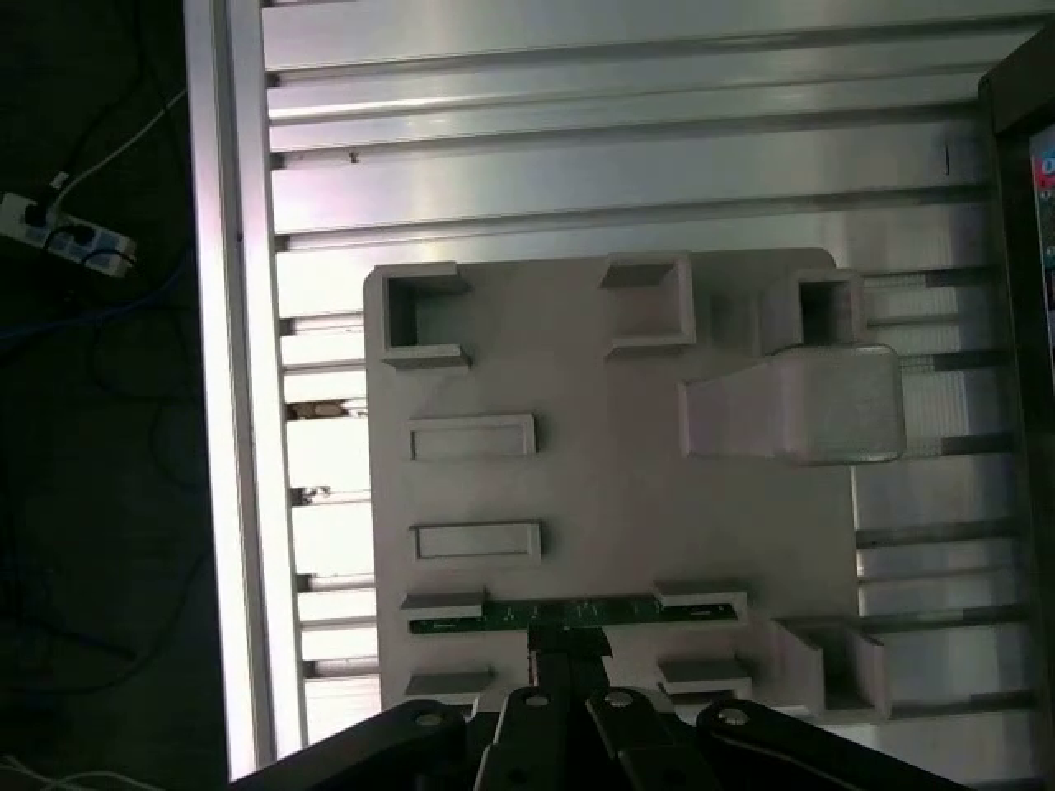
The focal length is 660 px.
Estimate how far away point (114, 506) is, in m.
1.118
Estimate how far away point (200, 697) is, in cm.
111.2
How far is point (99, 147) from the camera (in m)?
1.146
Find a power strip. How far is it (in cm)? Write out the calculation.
Pixel: (63, 246)
Edges: (57, 254), (72, 216)
Apparent span = √((72 − 57)² + (254 − 216)²) = 41 px
Real span ≈ 7.1 cm
Distance = focal length × real span ÷ apparent span = 660 × 7.1 ÷ 41 = 114.3 cm
